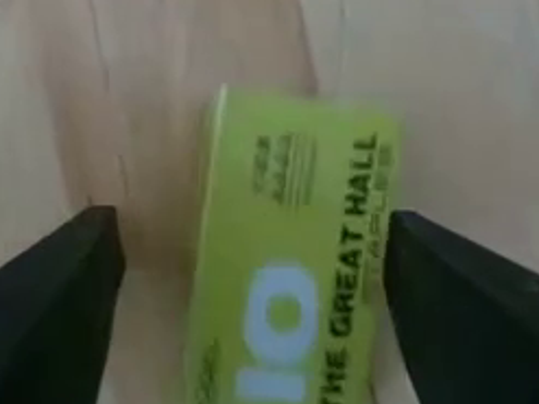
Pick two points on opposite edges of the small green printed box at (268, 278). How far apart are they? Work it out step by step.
Real size ≈ 2.7 cm
Opposite edges: (196, 271), (381, 289)
Size in pixels = √((381 - 196)² + (289 - 271)²) = 186 px
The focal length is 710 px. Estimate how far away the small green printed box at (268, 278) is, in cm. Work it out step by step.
Depth = focal length × real size / size in pixels = 710 × 2.7 / 186 = 10.3 cm
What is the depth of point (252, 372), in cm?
9.8
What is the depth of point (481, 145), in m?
0.122
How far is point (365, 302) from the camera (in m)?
0.101
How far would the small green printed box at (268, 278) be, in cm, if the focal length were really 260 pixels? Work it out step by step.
Depth = focal length × real size / size in pixels = 260 × 2.7 / 186 = 3.8 cm
